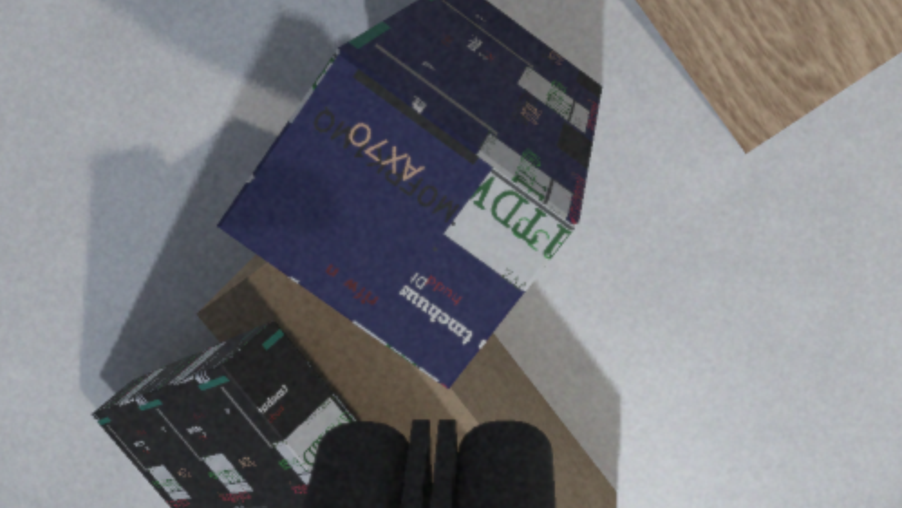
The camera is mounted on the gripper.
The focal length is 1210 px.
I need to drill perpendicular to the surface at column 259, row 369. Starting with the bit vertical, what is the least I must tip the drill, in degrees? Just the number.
48

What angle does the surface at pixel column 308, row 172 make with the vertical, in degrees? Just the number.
90

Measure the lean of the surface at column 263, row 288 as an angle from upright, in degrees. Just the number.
90

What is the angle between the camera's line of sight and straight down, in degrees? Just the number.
20

